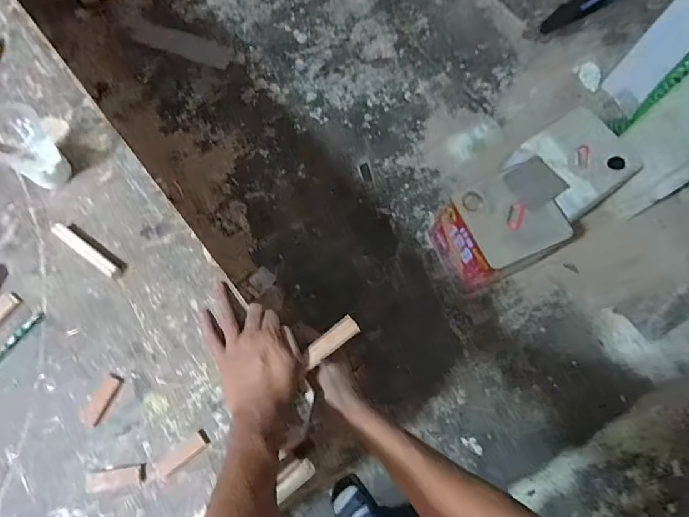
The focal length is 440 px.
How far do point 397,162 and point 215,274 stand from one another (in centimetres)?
109.8

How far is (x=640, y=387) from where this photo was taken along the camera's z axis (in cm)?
131.4

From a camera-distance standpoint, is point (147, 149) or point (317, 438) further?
point (147, 149)

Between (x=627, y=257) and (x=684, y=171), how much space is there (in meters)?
0.29

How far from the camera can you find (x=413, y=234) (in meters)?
1.43

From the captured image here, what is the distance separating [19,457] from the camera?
439mm

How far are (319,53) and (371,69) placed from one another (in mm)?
200

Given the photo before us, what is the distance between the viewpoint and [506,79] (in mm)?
1635

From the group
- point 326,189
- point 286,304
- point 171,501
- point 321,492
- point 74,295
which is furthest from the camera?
point 326,189

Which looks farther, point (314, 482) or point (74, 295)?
point (314, 482)

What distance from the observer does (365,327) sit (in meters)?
1.33

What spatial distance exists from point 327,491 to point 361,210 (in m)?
0.84

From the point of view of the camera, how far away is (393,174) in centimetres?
149.3

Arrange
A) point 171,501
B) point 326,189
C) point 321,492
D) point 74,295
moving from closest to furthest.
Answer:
point 171,501 → point 74,295 → point 321,492 → point 326,189

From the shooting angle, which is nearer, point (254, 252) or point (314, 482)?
point (314, 482)

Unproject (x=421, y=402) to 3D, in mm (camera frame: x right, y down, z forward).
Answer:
(214, 408, 1259)

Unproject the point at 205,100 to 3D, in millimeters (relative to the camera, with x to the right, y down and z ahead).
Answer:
(-493, -549, 1552)

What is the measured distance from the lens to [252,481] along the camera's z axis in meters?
0.34

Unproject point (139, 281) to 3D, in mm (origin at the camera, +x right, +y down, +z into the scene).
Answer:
(-246, 27, 509)

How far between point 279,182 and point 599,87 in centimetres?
107.4

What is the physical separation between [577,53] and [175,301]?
1.73m

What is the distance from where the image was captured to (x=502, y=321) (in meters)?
1.36

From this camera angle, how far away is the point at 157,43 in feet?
5.35
